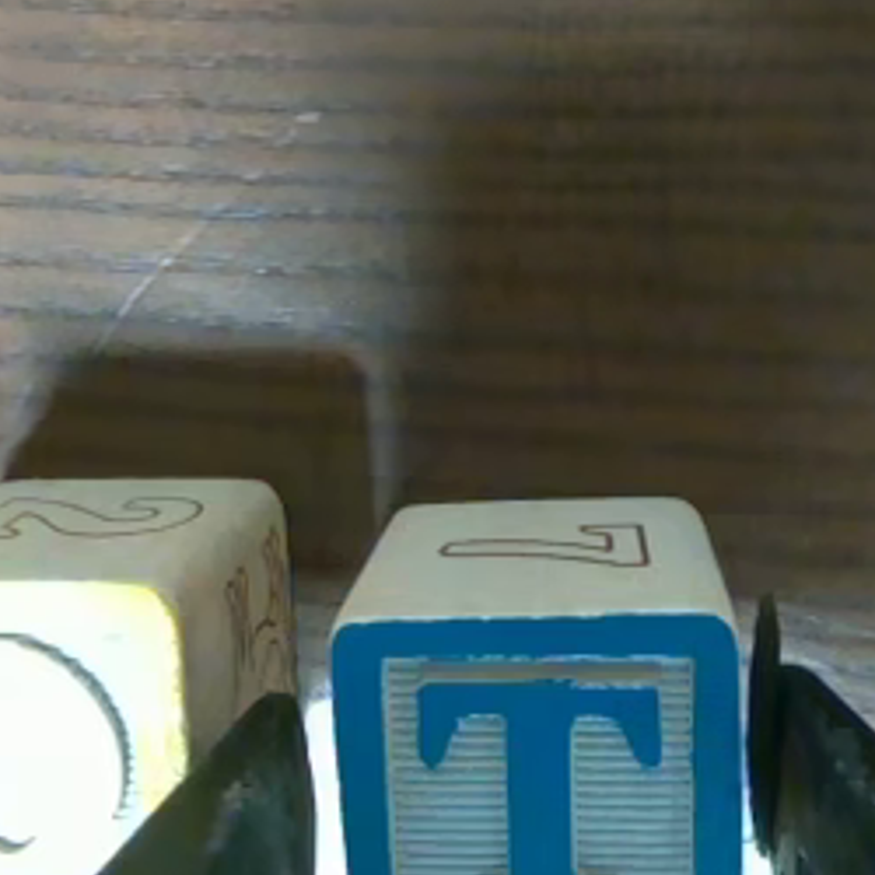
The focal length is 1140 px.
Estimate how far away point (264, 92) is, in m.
0.107
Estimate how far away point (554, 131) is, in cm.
10.6
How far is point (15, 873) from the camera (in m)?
0.086
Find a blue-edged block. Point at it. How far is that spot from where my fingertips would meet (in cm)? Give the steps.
Where the fingertips would meet: at (508, 790), depth ≈ 9.5 cm
Blue-edged block: at (533, 628), depth ≈ 7.9 cm
Forward = object depth - fingertip depth = 7.9 - 9.5 = -1.6 cm
Right of the fingertips ≈ 0.2 cm
Down from the fingertips ≈ -1.7 cm
Straight-line distance = sqrt(forward^2 + right^2 + down^2) = sqrt((-1.6)^2 + 0.2^2 + (-1.7)^2) = 2.3 cm
